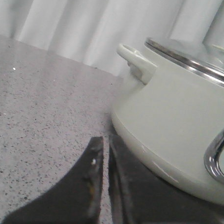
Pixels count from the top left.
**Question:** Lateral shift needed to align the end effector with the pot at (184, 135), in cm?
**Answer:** right 8.5 centimetres

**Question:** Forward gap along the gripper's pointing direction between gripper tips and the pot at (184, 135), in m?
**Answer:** 0.126 metres

